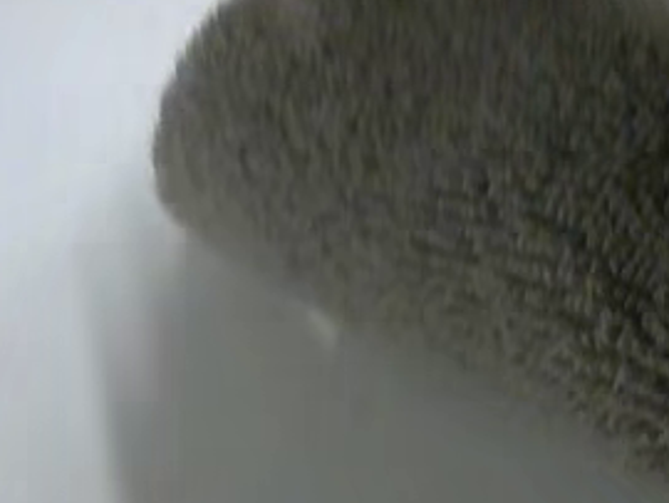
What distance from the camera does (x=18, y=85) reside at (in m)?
0.355

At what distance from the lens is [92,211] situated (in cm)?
29.9

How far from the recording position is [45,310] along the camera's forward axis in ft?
0.904

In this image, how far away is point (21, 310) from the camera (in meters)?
0.277

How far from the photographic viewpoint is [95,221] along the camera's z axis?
0.295 meters

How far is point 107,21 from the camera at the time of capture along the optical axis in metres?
0.376

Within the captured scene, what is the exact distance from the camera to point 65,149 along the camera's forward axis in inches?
12.61
